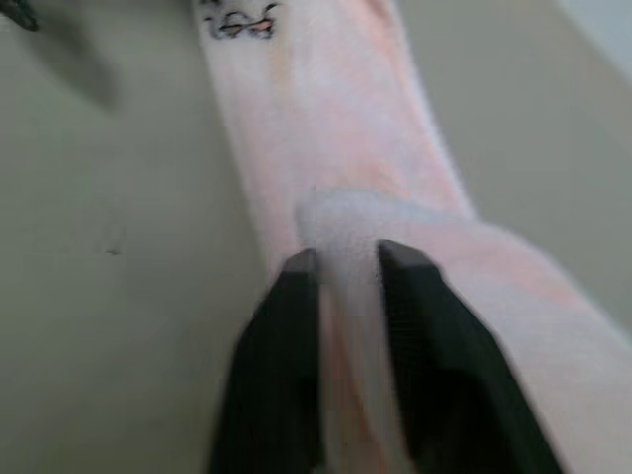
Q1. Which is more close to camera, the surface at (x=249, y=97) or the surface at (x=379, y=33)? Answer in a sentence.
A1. The surface at (x=249, y=97) is nearer the lens.

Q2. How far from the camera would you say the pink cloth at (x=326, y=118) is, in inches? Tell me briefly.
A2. Roughly 6.9 inches.

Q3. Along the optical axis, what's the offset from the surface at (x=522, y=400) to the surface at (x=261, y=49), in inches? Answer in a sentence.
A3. It's 5.1 inches farther away.

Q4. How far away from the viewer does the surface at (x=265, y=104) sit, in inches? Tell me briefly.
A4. Somewhere near 7.0 inches.

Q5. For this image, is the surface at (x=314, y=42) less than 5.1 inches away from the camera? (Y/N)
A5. N

